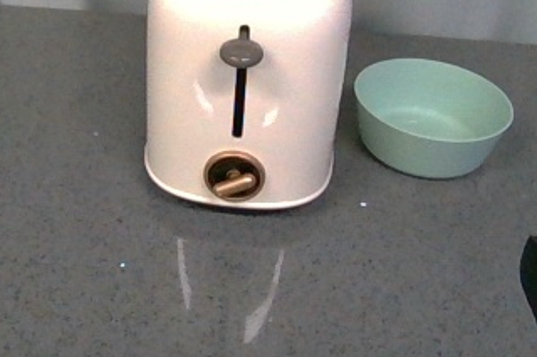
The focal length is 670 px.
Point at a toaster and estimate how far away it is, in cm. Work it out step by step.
Position in the image: (249, 41)
Edges: (146, 50), (344, 57)
Size in the image = √((344 − 146)² + (57 − 50)²) = 198 px
Actual size ≈ 12.0 cm
Distance from the camera = focal length × actual size ÷ size in the image = 670 × 12.0 ÷ 198 = 40.6 cm
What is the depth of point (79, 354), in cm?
36.2
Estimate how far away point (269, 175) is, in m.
0.427
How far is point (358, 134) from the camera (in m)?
0.549
